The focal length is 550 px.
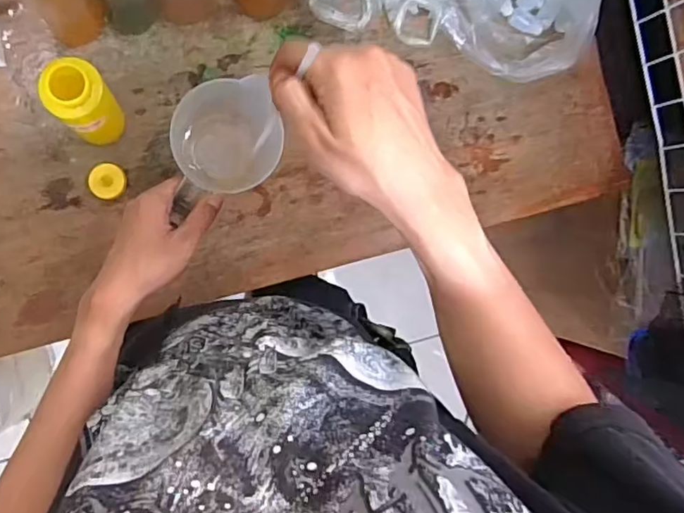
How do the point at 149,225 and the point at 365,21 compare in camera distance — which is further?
the point at 365,21

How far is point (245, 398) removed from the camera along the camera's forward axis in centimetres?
33.9

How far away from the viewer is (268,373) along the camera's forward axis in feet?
1.144

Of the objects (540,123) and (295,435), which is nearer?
(295,435)

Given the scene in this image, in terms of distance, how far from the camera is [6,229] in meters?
0.615

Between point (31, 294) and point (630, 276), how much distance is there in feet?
2.798

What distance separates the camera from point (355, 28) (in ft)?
2.341

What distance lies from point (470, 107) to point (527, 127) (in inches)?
3.40

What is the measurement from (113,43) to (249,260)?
1.055 feet

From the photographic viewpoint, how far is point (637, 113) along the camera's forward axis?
0.895 metres

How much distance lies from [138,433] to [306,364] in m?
0.109

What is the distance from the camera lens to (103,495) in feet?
0.872

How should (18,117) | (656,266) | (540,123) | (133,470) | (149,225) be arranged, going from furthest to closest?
(656,266) → (540,123) → (18,117) → (149,225) → (133,470)

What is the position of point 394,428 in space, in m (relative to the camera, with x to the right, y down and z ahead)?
(0.027, 0.096, 0.329)

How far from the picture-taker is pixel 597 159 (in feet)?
2.673

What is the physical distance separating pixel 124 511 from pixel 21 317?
475 millimetres

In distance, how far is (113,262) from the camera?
447mm

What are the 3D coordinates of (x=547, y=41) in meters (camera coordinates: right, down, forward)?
(0.265, -0.287, 0.764)

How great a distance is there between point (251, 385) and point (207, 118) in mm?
333

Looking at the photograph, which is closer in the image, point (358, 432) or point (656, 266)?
point (358, 432)

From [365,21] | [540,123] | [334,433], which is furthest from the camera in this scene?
[540,123]

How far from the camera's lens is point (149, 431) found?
319 mm

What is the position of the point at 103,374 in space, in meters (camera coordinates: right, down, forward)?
(-0.193, 0.095, 0.426)
